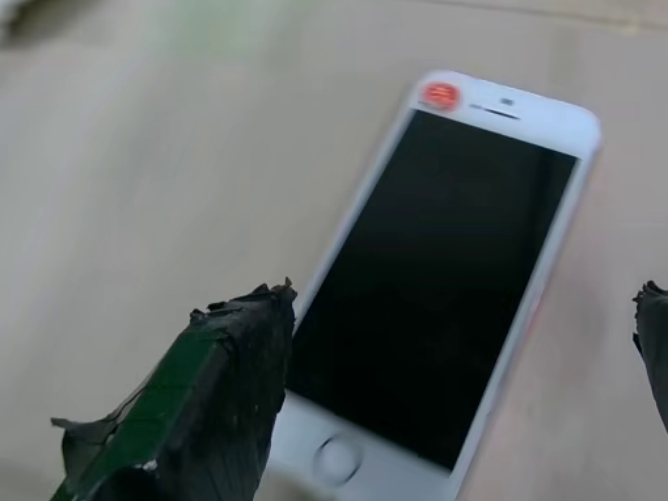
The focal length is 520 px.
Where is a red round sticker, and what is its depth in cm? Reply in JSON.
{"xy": [439, 95], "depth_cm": 16.1}
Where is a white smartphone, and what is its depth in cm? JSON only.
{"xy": [363, 405], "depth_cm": 12.6}
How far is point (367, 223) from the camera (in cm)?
14.7
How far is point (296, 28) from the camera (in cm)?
18.4
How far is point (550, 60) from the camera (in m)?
0.162
